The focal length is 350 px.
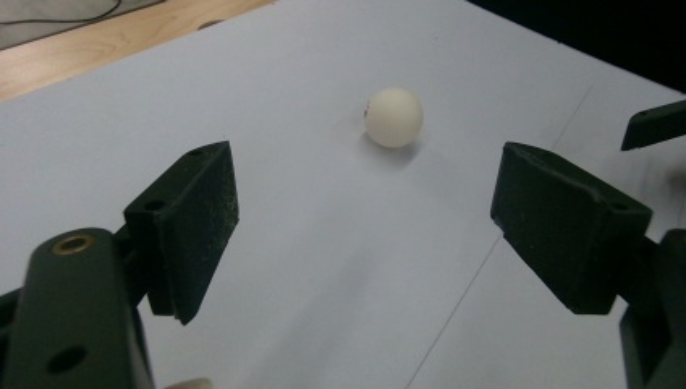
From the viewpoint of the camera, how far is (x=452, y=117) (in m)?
0.28

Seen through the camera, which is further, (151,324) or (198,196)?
(151,324)

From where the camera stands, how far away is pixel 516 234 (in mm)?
94

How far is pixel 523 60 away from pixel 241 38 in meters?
0.28

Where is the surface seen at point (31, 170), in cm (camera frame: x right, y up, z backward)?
(-17.5, 1.3, -19.7)

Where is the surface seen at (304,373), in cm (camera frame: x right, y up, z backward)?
(-1.6, -7.8, -15.1)

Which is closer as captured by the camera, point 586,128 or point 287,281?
point 287,281

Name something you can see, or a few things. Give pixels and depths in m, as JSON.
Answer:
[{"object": "ball", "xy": [393, 117], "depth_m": 0.218}]

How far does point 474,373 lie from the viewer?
0.527 ft

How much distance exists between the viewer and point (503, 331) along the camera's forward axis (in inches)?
6.90

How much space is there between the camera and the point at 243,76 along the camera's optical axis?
10.86 inches

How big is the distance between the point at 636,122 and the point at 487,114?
3.98 inches

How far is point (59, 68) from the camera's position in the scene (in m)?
0.29

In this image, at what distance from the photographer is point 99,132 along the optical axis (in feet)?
0.72

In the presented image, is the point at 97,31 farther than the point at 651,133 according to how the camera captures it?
Yes

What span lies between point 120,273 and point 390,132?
185 mm

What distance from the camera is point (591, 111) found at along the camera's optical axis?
0.31 meters

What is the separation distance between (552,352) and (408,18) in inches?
13.38
